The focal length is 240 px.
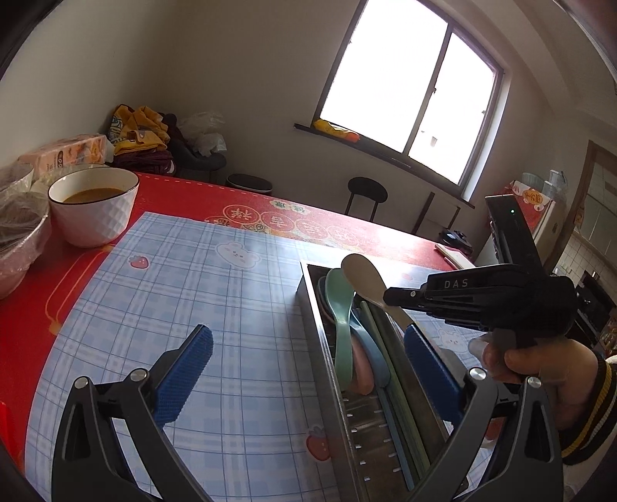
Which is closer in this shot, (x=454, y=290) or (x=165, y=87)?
(x=454, y=290)

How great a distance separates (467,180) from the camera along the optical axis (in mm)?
1612

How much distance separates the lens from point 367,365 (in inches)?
8.07

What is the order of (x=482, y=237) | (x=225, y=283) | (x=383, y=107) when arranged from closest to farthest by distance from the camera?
(x=225, y=283), (x=383, y=107), (x=482, y=237)

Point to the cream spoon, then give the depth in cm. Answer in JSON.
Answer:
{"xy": [363, 274], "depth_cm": 25.7}

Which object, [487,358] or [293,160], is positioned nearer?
[487,358]

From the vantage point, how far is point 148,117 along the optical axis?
24.73 inches

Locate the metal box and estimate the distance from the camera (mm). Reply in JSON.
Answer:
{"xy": [309, 305], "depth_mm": 242}

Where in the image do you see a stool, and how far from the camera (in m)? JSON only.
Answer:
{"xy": [366, 193], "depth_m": 1.310}

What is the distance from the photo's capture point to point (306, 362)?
0.21m

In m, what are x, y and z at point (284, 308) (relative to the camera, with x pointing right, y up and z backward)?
(-0.025, -0.059, -0.267)

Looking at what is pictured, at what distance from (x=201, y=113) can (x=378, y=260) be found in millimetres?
950

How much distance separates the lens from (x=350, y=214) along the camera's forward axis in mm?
1410

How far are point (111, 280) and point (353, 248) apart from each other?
420mm

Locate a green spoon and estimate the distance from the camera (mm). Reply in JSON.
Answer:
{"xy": [341, 321], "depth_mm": 237}

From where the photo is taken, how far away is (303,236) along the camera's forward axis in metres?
0.45

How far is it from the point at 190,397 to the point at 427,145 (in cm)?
187.3

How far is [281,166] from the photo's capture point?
3.974 ft

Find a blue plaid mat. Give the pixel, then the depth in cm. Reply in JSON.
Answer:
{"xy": [193, 270], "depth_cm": 26.4}

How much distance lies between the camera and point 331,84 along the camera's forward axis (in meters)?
1.08

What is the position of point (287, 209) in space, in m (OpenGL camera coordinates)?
(-0.045, 0.108, -0.539)

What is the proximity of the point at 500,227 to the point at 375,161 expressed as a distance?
130.6 centimetres
